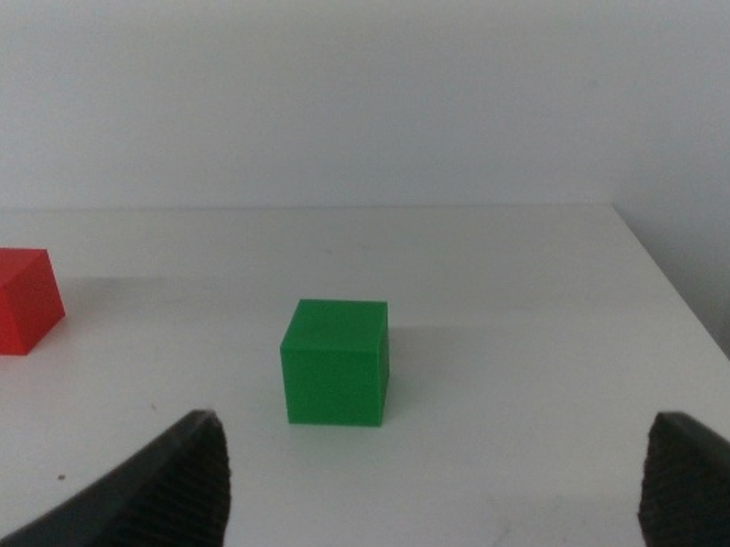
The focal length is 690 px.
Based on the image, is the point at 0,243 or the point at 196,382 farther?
the point at 0,243

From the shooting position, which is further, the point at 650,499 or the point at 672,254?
the point at 672,254

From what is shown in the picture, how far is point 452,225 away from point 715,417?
0.958ft

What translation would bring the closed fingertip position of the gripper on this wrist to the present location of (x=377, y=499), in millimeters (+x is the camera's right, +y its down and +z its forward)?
(-7, 79, 218)

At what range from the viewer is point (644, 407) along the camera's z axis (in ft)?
1.279

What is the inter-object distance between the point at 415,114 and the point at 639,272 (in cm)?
23.4

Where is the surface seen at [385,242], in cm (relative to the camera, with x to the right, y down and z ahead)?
(1.8, -2.7, 58.8)

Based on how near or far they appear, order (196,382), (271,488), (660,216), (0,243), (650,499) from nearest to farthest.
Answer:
(650,499), (271,488), (196,382), (0,243), (660,216)

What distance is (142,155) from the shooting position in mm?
622

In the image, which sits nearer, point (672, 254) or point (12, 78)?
point (12, 78)

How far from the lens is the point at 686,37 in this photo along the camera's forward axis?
0.575 meters

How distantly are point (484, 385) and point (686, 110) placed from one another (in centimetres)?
35.9

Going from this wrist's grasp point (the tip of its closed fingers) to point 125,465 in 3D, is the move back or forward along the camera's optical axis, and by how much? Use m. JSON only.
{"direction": "back", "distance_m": 0.023}

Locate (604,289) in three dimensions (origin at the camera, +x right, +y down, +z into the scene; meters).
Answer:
(0.181, 0.012, 0.512)

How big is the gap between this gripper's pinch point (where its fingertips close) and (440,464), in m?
0.249

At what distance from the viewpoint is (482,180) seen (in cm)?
63.8

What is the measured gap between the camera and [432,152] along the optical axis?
62.6 cm

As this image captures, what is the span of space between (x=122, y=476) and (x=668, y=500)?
0.265ft

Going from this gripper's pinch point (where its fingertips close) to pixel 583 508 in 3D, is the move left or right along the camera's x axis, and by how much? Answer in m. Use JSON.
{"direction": "right", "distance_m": 0.091}

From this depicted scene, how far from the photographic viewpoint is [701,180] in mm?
636

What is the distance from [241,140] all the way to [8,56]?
7.61 inches

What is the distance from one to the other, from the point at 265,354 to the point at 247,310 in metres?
0.057

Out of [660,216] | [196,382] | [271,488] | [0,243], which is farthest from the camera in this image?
[660,216]

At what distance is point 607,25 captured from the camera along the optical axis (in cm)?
57.1

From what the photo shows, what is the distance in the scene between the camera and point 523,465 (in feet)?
1.159

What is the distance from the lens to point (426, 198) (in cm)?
64.7

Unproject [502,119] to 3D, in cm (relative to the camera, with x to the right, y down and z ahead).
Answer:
(12.3, -13.8, 61.0)
